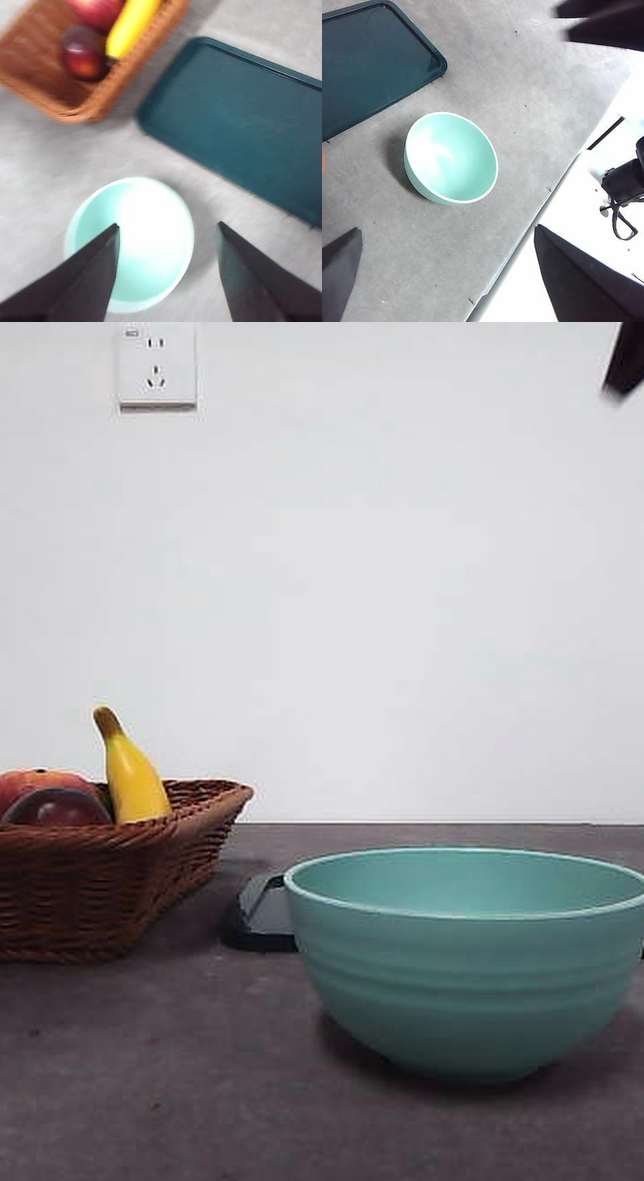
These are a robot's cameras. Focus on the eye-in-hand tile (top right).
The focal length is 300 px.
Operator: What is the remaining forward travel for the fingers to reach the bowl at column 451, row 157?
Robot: 0.299 m.
